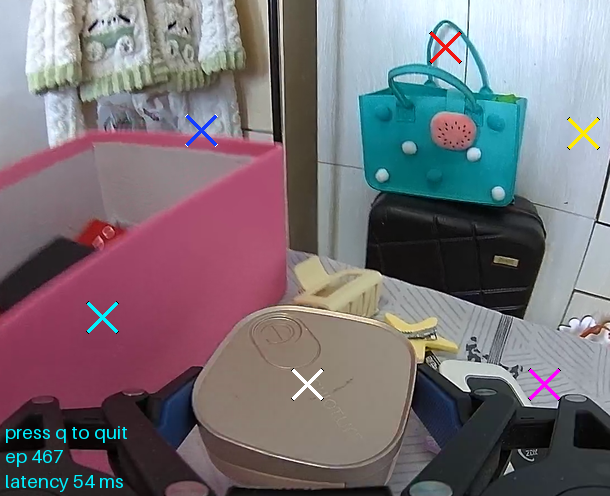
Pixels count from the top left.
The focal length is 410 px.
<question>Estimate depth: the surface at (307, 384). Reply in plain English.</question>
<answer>The range from the camera to the surface at (307, 384) is 11.3cm.</answer>
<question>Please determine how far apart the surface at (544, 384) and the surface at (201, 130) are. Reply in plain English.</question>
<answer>The real-world distance between the surface at (544, 384) and the surface at (201, 130) is approximately 118.1cm.</answer>
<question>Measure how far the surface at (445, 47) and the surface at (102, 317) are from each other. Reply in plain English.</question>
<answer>Taking depth into account, the surface at (445, 47) and the surface at (102, 317) are 88.8cm apart.</answer>
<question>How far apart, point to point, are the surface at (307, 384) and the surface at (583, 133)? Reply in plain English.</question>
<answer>The straight-line distance between the surface at (307, 384) and the surface at (583, 133) is 90.8cm.</answer>
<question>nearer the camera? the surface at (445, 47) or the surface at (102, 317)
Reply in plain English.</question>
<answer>For the surface at (445, 47) versus the surface at (102, 317), closer to the camera is the surface at (102, 317).</answer>
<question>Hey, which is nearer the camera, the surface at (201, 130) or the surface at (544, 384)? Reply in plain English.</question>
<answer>Comparing the surface at (201, 130) and the surface at (544, 384), the smaller distance from the camera belongs to the surface at (544, 384).</answer>
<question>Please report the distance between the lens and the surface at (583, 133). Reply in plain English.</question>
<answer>From the viewpoint of this photo, the surface at (583, 133) is 72.4cm away.</answer>
